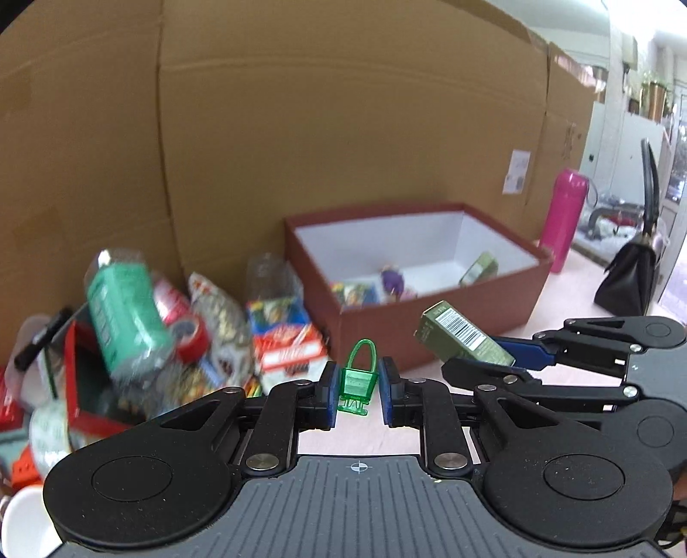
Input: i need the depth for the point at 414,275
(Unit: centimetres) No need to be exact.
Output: 52
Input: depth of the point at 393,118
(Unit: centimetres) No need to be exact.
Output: 39
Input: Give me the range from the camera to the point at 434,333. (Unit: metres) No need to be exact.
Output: 0.20
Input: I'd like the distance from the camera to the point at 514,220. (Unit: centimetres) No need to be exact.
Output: 67
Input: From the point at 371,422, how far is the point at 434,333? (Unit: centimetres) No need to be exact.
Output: 14
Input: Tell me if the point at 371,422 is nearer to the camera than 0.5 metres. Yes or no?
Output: Yes.
